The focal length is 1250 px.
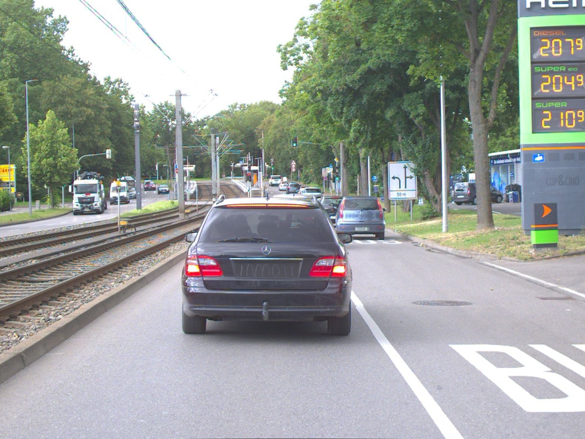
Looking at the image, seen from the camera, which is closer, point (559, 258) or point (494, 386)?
point (494, 386)

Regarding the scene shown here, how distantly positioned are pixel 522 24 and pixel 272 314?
90.3ft

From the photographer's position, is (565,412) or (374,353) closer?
(565,412)

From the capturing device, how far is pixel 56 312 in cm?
1509

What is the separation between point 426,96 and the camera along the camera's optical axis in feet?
164

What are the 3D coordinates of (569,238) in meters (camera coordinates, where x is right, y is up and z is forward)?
(6.22, -0.42, 28.12)

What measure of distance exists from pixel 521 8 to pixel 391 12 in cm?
496

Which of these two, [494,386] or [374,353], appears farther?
[374,353]

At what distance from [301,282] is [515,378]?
8.51 ft

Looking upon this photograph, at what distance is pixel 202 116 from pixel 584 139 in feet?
143

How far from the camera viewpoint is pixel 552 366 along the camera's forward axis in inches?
441

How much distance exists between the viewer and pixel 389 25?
35.3m

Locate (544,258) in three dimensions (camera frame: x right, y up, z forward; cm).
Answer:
(551, -84, 2738)

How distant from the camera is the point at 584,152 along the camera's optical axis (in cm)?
3084

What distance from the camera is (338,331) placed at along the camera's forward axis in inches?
514

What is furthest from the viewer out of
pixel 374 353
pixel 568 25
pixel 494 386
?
pixel 568 25

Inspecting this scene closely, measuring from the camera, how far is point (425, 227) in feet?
155

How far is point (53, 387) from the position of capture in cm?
973

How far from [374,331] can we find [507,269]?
38.7 ft

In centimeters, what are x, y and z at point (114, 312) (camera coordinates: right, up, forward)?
(-219, -115, 1547)

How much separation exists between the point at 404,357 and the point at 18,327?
14.3 feet

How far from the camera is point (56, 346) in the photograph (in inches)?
462

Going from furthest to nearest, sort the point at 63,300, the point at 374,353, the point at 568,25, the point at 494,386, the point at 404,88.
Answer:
the point at 404,88 → the point at 568,25 → the point at 63,300 → the point at 374,353 → the point at 494,386
